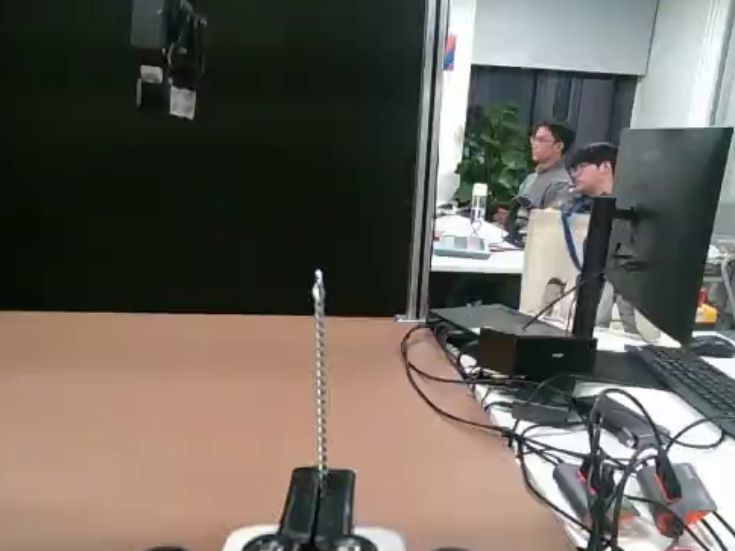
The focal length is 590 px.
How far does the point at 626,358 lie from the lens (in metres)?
1.172

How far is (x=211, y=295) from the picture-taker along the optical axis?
4.290 ft

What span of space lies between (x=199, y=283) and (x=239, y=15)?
0.561m

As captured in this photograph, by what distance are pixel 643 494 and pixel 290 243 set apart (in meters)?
0.856

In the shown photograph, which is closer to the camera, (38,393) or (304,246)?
(38,393)

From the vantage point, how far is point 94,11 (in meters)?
1.154

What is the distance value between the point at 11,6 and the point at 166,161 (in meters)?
0.400

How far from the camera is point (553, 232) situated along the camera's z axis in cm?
145.9

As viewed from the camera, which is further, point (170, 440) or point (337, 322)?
point (337, 322)

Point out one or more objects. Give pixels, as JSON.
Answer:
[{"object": "test tube brush", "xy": [319, 375]}]

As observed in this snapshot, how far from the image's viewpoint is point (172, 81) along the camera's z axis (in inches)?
23.81

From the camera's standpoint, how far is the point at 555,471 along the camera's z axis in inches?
28.57

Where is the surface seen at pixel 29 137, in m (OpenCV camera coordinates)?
(-0.690, -0.282, 1.191)

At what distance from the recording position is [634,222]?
1.089 metres

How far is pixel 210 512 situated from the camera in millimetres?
621

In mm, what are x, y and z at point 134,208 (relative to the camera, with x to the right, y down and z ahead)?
(-497, -142, 1248)

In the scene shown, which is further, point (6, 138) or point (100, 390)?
point (6, 138)

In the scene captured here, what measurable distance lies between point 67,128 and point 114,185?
143 millimetres
